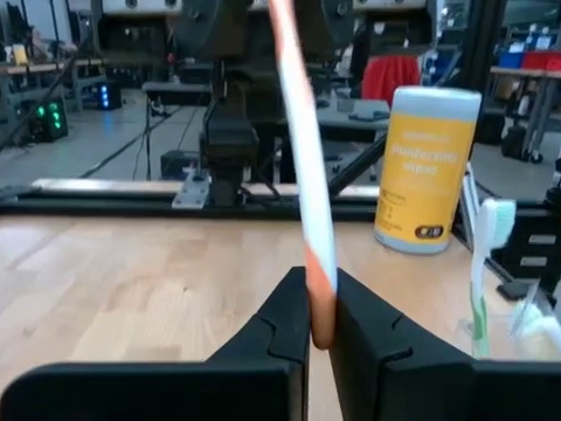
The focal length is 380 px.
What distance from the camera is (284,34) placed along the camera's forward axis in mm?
110

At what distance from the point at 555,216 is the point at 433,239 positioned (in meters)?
0.278

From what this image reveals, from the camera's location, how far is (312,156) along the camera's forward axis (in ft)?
0.318

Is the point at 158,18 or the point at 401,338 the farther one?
the point at 158,18

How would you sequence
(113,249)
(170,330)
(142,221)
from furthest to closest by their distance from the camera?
(142,221) > (113,249) > (170,330)

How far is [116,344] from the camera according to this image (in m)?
0.342

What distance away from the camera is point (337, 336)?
8.6cm

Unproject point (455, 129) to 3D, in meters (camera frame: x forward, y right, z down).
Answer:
(0.460, 0.212, -0.099)

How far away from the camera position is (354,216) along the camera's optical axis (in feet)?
2.015

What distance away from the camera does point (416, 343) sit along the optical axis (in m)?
0.063

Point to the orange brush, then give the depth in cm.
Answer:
(303, 176), 9.6 cm

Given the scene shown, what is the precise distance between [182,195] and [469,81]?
46.5 cm

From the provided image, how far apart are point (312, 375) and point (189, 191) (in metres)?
0.410

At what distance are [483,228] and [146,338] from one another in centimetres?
29.9

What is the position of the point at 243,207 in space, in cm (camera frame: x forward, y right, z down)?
(60.6, -5.9, -0.4)

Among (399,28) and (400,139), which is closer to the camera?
(399,28)

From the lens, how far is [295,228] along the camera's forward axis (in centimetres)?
58.5

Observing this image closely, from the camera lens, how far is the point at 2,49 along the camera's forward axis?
4.254m
